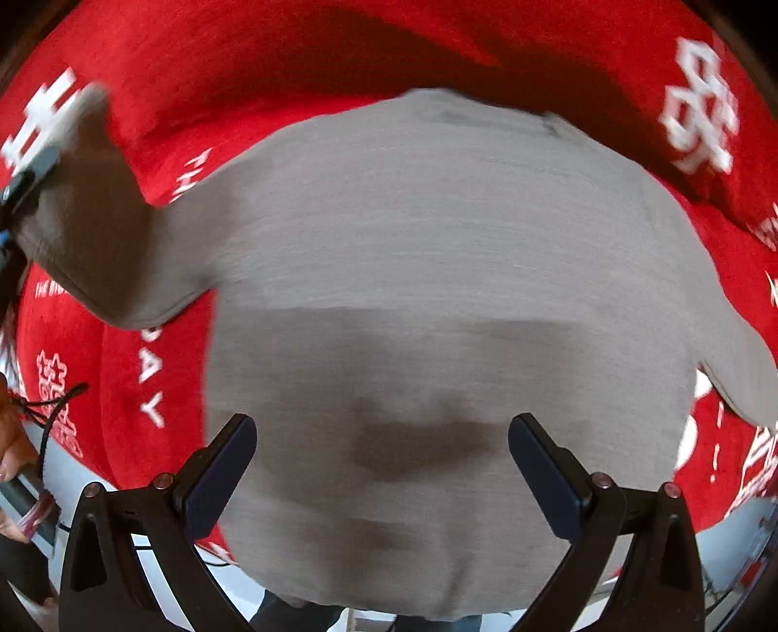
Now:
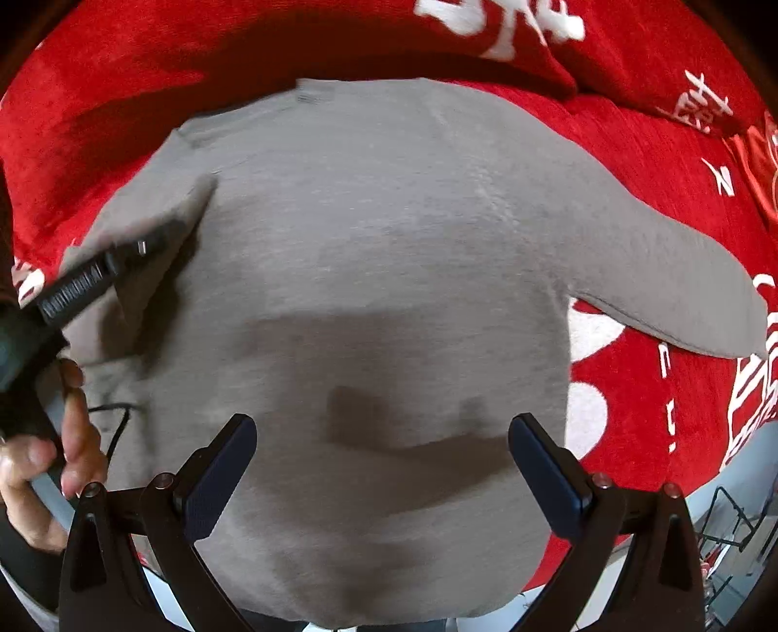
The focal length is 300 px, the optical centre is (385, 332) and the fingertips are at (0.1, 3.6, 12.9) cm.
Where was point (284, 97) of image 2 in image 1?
[533, 119]
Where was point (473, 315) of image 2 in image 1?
[639, 350]
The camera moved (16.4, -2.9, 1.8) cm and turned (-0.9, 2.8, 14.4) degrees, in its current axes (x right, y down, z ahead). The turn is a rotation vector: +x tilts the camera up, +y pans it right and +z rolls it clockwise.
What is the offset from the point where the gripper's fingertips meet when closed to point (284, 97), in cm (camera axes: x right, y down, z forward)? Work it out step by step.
Match in image 1: (533, 119)
Lens distortion: too large to triangulate
Depth ≈ 18.7 cm
Right of the camera ≈ -8.7 cm
Down from the camera ≈ -20.2 cm
From the fingertips = (right, down, depth) - fingertips = (-8.7, -20.2, 18.7) - (0.1, 3.6, 12.9) = (-8.8, -23.8, 5.8) cm
Is that point where the fingertips would close? no
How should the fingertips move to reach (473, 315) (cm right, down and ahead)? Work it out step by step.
Match in image 1: (639, 350)
Lens distortion: too large to triangulate
Depth ≈ 15.5 cm
Right of the camera ≈ 4.7 cm
Down from the camera ≈ -0.9 cm
From the fingertips = (right, down, depth) - fingertips = (4.7, -0.9, 15.5) - (0.1, 3.6, 12.9) = (4.6, -4.5, 2.6) cm
Is that point where the fingertips would close? no
